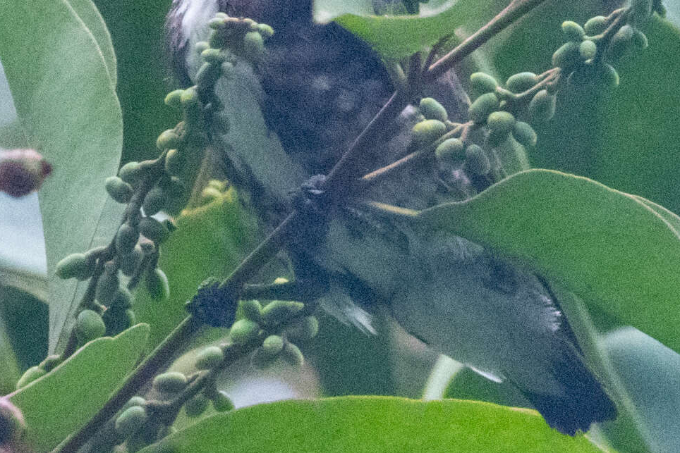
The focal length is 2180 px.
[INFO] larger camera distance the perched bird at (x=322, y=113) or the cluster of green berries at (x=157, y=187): the perched bird
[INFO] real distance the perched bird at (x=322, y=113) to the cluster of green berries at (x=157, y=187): 6.4 cm
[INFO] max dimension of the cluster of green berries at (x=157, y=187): 4.0 cm
